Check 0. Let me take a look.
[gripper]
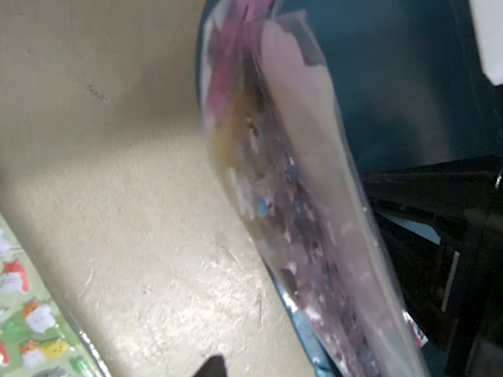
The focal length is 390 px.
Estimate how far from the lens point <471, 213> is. 0.128 m
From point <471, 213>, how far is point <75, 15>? 0.160 m
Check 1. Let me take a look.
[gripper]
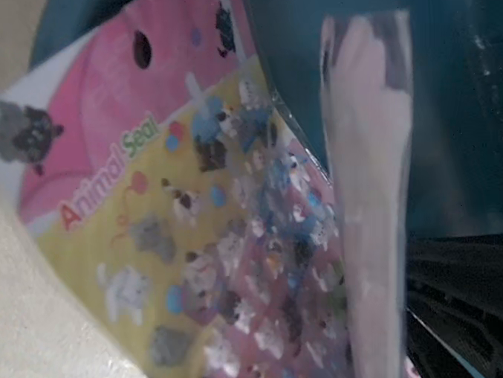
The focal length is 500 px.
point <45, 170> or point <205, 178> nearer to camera point <45, 170>
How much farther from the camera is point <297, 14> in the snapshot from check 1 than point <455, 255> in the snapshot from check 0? 0.043 m
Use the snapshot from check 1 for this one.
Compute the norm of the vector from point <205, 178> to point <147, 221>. 0.021 m
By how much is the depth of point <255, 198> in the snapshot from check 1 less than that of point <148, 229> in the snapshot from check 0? 0.032 m
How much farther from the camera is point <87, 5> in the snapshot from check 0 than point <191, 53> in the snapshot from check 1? 0.023 m
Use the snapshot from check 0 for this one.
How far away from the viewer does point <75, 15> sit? 0.160 m
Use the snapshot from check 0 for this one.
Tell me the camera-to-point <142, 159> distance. 0.175 m
